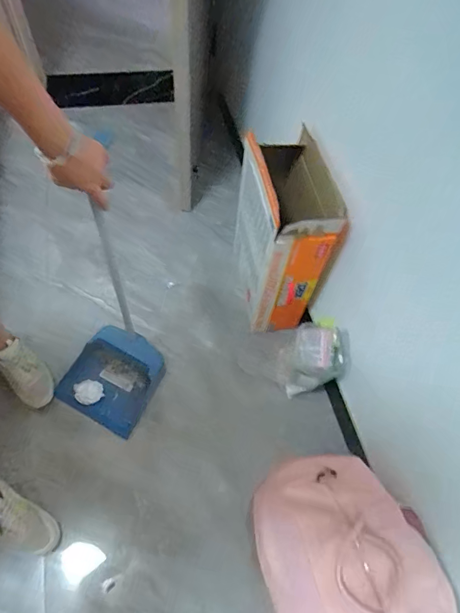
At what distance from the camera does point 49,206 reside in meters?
1.442

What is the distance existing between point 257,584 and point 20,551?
1.791 feet

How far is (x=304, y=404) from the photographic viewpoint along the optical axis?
3.632 feet

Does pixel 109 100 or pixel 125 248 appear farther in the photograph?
pixel 109 100

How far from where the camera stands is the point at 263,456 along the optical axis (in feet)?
3.338

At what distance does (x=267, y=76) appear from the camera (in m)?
0.972

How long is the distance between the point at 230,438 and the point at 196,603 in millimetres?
369

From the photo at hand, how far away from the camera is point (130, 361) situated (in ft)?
3.505

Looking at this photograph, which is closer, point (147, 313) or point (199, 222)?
point (147, 313)

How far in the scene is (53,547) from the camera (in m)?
0.881

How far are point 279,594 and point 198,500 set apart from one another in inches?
11.34

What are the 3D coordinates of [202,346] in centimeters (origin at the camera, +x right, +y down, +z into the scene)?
(-8.7, 12.7, 120.4)

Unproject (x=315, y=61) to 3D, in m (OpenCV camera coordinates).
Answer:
(0.171, -0.486, 0.751)

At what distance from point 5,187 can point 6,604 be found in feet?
4.406

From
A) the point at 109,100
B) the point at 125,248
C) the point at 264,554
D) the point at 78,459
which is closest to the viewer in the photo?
the point at 264,554

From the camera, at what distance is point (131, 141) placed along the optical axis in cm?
171.5

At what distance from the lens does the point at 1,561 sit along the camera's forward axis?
33.55 inches

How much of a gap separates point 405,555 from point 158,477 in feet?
1.933

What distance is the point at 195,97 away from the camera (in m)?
1.321

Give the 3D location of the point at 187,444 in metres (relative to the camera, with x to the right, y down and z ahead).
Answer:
(-0.116, 0.378, 1.032)

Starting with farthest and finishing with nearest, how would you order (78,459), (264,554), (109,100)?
(109,100), (78,459), (264,554)

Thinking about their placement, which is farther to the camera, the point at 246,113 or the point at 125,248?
the point at 125,248

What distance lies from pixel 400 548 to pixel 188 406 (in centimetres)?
59.8
